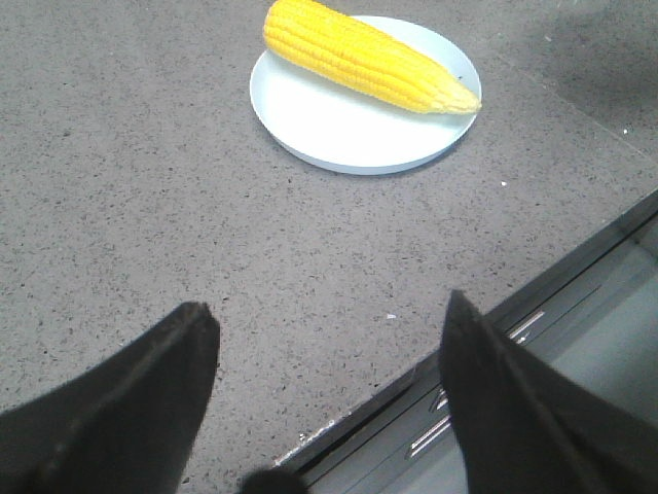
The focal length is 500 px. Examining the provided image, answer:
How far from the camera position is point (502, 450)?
0.286 feet

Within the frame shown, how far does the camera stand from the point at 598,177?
1.216ft

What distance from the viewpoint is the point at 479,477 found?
95 millimetres

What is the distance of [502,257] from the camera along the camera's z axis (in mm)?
330

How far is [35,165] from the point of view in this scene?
37.9 centimetres

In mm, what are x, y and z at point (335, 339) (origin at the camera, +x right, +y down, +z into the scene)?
(3, 68, 296)

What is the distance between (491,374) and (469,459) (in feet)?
0.07

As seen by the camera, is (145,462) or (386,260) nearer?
(145,462)

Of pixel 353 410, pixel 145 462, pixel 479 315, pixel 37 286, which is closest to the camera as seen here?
pixel 145 462

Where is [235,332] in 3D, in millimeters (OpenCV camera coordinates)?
(-56, 64, 299)

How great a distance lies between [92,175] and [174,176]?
6.0cm

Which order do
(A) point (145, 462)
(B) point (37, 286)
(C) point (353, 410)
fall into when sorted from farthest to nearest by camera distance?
1. (B) point (37, 286)
2. (C) point (353, 410)
3. (A) point (145, 462)

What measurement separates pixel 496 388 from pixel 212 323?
61 mm

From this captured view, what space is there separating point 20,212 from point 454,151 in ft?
1.04

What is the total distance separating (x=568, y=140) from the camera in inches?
15.51

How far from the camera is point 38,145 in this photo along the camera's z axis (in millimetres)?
391

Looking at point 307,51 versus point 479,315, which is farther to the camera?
point 307,51

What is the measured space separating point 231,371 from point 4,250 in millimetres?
178

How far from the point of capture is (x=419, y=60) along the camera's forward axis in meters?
0.37

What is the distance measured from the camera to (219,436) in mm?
265

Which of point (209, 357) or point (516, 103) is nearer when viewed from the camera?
point (209, 357)

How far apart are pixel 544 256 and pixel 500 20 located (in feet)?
0.90

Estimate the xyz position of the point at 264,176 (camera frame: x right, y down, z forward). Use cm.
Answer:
(-4.8, -3.5, 37.2)
